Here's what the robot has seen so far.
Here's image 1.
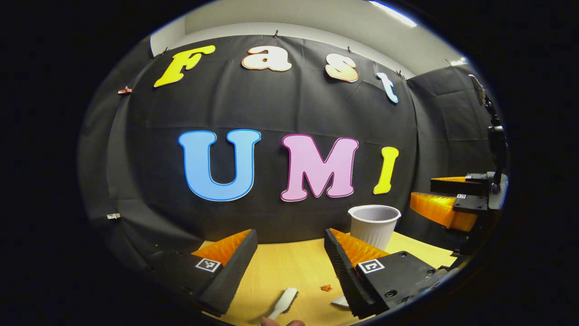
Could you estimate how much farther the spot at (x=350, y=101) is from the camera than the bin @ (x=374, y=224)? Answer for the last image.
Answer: approx. 17.7 cm
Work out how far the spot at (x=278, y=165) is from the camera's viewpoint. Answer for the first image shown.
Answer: approx. 57.3 cm
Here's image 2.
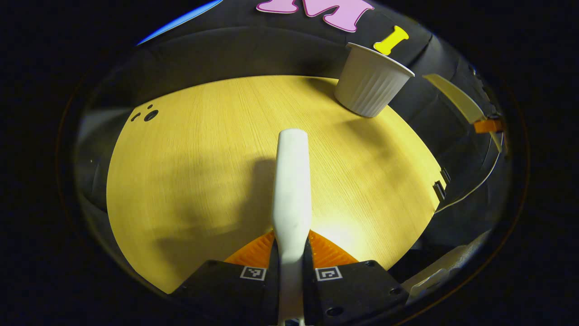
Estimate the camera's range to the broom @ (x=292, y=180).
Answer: approx. 12.4 cm
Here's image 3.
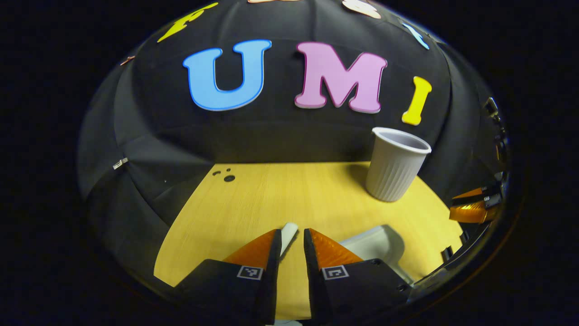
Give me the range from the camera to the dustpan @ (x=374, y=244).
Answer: approx. 28.8 cm
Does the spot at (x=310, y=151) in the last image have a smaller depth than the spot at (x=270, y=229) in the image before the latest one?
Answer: no
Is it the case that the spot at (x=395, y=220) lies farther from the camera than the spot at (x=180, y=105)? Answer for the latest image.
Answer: no
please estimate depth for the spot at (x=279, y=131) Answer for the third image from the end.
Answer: approx. 55.3 cm
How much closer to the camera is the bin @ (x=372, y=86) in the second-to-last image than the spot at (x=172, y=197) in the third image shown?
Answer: 23.0 cm
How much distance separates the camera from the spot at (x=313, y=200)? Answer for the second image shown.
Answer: approx. 21.3 cm
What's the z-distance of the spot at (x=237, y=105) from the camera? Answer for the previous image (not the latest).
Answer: approx. 29.8 cm
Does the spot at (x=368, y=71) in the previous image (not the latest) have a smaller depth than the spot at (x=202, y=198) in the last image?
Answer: yes
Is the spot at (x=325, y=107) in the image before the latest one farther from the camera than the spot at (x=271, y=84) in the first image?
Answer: no
